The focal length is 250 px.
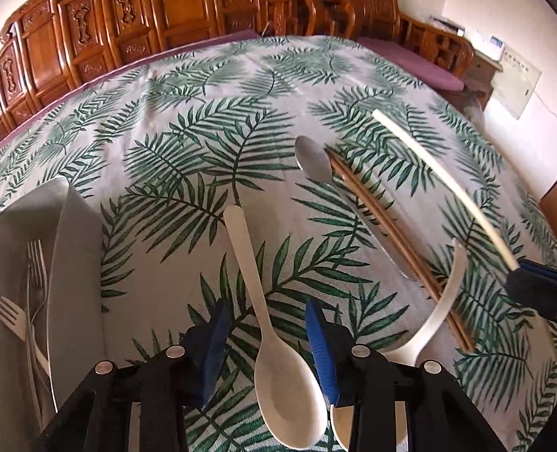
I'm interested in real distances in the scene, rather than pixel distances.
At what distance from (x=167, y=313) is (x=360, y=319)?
11.9 cm

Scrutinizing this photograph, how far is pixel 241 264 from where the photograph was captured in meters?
0.153

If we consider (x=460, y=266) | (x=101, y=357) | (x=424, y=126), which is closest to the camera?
(x=101, y=357)

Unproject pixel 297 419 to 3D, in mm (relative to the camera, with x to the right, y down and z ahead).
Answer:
(11, 97, 95)

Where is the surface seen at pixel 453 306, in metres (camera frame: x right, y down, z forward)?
(0.128, 0.056, 0.138)

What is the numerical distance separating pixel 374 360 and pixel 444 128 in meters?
0.343

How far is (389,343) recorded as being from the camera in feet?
0.417

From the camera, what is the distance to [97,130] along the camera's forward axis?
24.9 cm

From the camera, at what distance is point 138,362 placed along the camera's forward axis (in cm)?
11.5

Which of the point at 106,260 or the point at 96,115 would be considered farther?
the point at 96,115

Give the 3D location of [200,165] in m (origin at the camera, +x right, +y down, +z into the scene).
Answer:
(-0.067, -0.053, 0.203)

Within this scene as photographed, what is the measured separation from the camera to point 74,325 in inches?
3.68

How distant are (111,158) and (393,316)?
11.63 inches

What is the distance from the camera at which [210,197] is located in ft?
0.603

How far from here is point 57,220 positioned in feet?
0.483

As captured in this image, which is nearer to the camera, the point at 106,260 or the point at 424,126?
the point at 106,260

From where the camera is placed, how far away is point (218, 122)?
0.240 metres

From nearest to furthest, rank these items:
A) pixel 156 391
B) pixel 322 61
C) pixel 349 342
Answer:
pixel 156 391 → pixel 349 342 → pixel 322 61

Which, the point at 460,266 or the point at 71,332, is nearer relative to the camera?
the point at 71,332

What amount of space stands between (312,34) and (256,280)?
706 mm

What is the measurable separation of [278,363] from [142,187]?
17.6 centimetres

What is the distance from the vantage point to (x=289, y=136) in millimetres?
227

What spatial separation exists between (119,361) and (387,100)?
40.7cm
